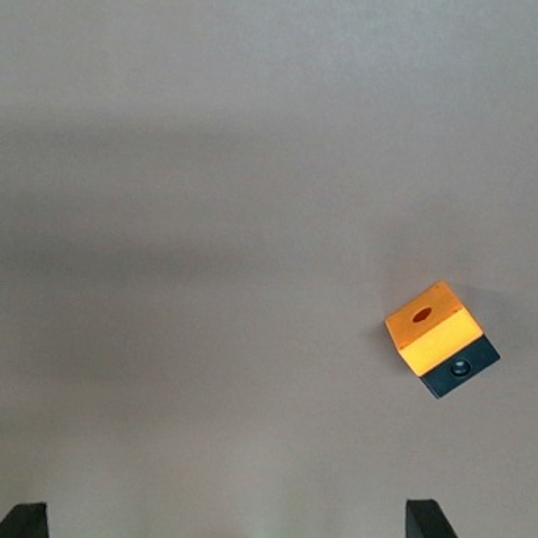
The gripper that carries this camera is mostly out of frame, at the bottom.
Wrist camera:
[request] Find the left/right offset of the orange block at (441, 338) relative to the tips of the gripper. Use millimetres.
[reply] Right: 171 mm
[request] What's the distance to the orange block at (441, 338) from the camera position (millimetres)?
[reply] 545 mm
